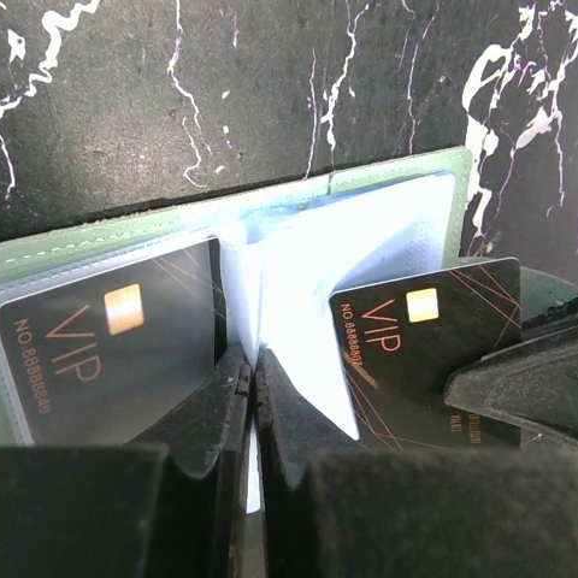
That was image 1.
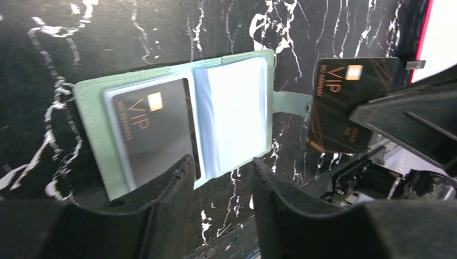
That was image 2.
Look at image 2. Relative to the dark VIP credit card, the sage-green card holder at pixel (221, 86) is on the left in the image.
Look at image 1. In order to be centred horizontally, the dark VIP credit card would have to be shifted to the right.
